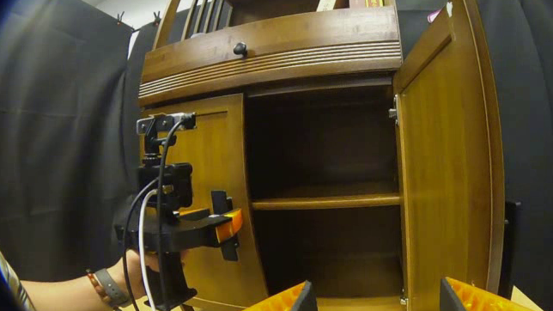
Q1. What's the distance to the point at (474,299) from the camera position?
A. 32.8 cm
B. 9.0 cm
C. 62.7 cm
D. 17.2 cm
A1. B

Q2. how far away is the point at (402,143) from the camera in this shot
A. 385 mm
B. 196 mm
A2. A

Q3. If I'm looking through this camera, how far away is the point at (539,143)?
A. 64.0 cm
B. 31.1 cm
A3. A

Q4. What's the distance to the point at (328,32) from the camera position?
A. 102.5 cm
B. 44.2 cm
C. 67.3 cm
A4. B

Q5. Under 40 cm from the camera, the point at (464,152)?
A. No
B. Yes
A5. B

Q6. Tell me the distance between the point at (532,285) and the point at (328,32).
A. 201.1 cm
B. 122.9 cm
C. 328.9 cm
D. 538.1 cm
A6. B

